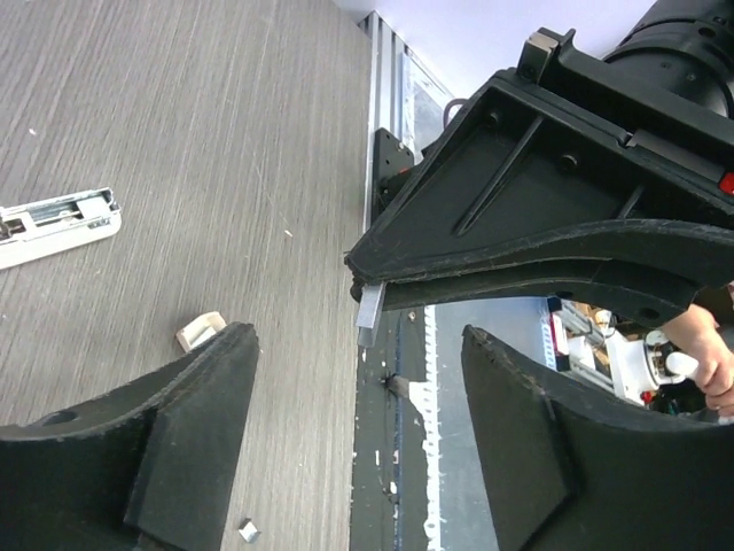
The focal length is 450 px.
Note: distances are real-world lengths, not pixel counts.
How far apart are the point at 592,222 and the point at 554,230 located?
0.59 inches

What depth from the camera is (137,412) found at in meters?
0.074

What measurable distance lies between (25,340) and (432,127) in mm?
583

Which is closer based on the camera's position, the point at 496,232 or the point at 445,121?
the point at 496,232

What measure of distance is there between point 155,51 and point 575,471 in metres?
0.399

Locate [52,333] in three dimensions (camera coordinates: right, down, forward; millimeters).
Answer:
(-175, 31, 247)

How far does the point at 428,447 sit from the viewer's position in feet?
1.535

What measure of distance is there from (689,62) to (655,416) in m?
0.148

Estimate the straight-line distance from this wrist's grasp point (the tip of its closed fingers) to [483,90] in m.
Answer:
0.091

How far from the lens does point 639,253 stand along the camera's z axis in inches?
5.53

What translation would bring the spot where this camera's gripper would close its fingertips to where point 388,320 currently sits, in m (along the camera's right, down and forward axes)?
(0.024, 0.027, 0.326)

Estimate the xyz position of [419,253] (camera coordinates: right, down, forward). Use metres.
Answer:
(0.016, -0.008, 0.143)

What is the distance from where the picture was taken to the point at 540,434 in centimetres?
8.4

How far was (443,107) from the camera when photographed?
72.9 cm

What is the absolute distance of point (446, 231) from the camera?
146 mm

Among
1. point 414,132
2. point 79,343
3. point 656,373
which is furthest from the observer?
point 656,373

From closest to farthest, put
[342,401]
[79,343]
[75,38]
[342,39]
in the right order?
[79,343] < [75,38] < [342,401] < [342,39]

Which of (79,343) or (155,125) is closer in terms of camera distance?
(79,343)

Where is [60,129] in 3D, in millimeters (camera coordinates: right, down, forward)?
(-193, -93, 279)

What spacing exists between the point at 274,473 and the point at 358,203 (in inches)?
11.17

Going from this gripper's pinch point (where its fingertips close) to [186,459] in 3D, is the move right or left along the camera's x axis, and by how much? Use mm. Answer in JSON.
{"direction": "left", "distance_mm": 33}

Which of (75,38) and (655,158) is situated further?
(75,38)

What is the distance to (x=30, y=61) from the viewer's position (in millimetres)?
277

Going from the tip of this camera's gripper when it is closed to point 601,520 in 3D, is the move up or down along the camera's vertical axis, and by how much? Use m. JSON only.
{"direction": "down", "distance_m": 0.018}

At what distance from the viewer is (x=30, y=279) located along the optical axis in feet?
0.808

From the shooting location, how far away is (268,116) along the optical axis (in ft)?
1.392

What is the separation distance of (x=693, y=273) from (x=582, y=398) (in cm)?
8.8
